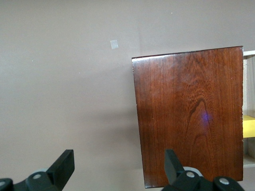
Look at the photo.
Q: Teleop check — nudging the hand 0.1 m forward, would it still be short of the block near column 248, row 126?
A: yes
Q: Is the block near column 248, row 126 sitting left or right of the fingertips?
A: right
